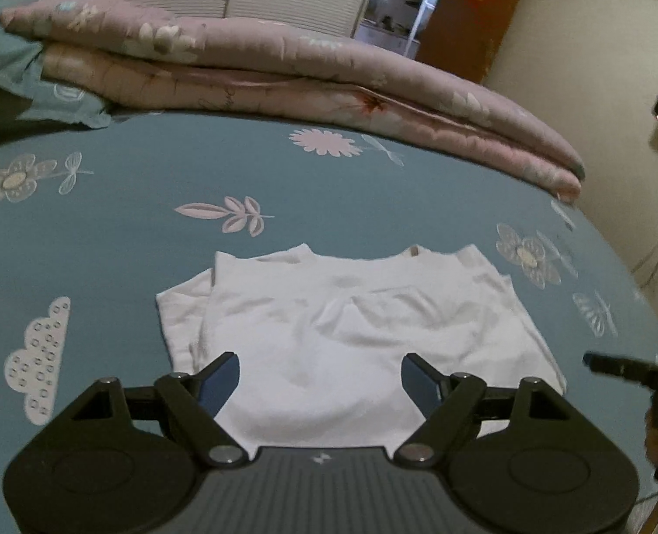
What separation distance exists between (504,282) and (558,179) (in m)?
0.804

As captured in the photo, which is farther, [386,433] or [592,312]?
[592,312]

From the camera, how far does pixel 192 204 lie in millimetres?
393

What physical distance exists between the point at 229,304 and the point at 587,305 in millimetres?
667

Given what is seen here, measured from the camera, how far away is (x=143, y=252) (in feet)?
1.047

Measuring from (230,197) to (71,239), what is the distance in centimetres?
22.0

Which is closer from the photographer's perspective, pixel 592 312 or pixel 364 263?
pixel 364 263

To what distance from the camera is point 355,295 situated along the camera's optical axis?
34.2cm

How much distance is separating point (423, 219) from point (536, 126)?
2.273 ft

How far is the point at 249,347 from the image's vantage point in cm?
26.3

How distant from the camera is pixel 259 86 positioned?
1.952 ft

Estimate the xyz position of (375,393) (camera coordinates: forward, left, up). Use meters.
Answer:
(0.261, -0.040, -0.107)

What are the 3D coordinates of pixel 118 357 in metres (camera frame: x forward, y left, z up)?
(0.234, 0.185, -0.077)

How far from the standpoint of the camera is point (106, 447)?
2.10 inches

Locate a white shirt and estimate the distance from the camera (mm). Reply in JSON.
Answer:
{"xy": [360, 319], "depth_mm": 321}

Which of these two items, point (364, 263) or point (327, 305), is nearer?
point (327, 305)

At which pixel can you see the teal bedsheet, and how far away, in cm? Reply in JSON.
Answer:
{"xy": [159, 179], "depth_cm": 41.0}

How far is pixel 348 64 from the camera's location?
1.986ft

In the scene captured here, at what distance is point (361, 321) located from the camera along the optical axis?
319mm
